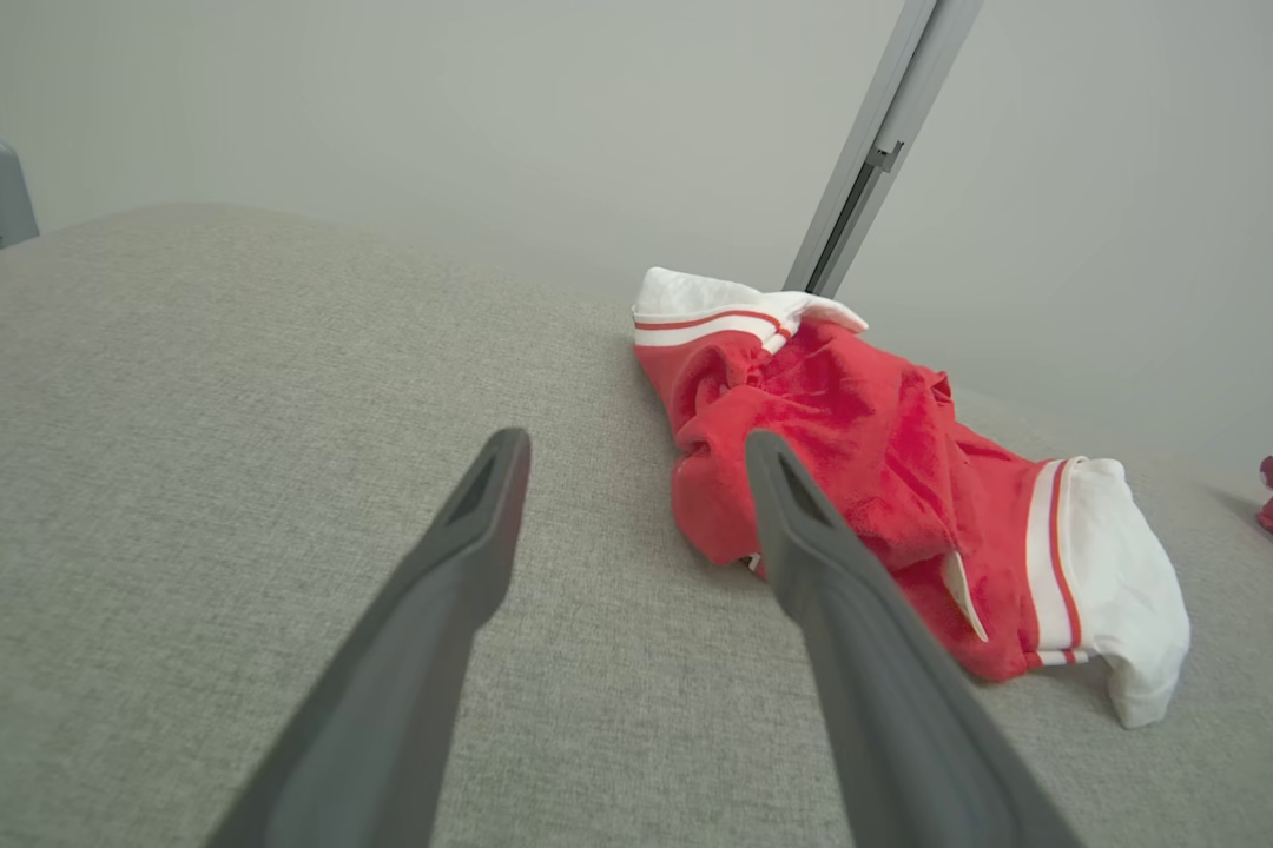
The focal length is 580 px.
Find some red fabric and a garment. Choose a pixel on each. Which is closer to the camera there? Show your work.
Red fabric: at (923, 484), depth ≈ 20.5 cm
Garment: at (1022, 593), depth ≈ 23.4 cm
Depths: 20.5 < 23.4
Answer: red fabric
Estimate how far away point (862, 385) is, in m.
0.200
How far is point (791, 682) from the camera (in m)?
0.198
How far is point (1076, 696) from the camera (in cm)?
22.4
